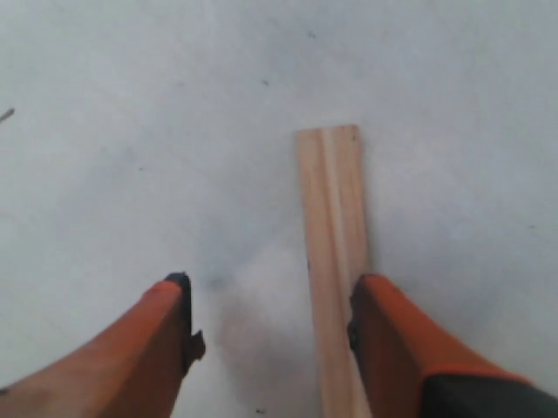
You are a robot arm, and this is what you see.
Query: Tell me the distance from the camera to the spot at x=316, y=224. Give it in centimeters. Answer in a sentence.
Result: From the lens, the spot at x=316, y=224 is about 12.7 cm away.
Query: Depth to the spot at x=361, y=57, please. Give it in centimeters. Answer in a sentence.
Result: From the lens, the spot at x=361, y=57 is about 12.3 cm away.
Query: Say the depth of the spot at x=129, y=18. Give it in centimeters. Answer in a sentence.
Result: The range from the camera to the spot at x=129, y=18 is 12.7 cm.
